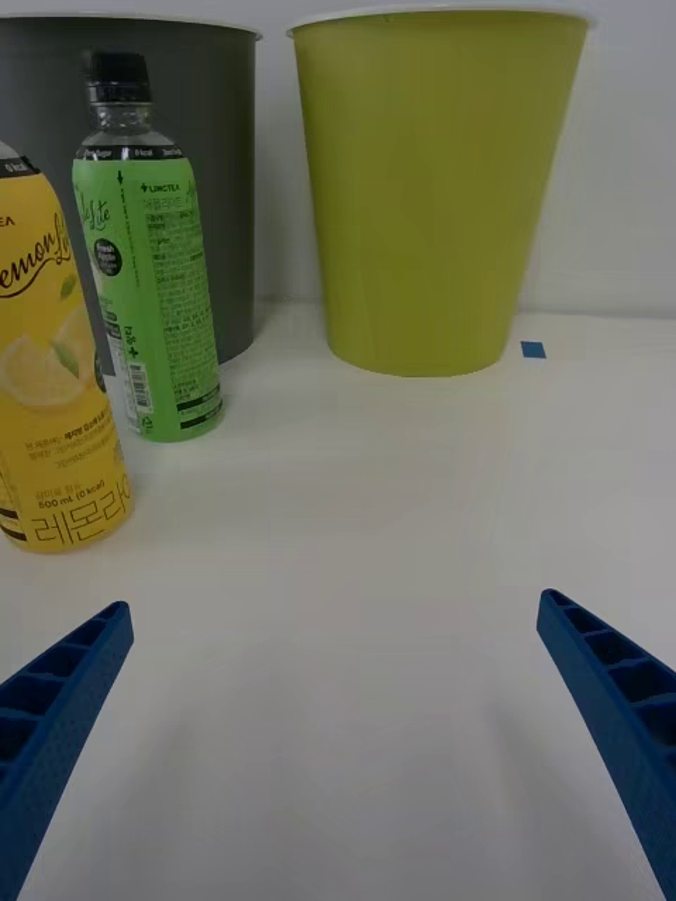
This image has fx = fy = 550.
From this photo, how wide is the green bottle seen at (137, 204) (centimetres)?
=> I'd say 5.9cm.
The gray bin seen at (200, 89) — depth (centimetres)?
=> 34.7cm.
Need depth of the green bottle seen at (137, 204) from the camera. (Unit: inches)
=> Somewhere near 10.9in.
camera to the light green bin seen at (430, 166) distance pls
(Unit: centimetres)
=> Roughly 34.6cm.
